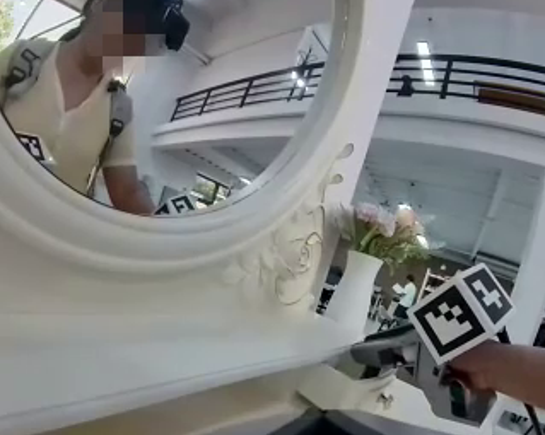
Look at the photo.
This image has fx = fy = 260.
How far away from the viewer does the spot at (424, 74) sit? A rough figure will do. About 269 cm.
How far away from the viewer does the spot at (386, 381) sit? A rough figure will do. About 28 cm.
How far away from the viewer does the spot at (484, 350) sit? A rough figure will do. About 18 cm.
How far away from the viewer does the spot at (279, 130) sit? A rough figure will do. About 366 cm.
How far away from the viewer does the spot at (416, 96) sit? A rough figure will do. About 243 cm.
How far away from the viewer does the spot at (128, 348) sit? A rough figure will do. About 18 cm.
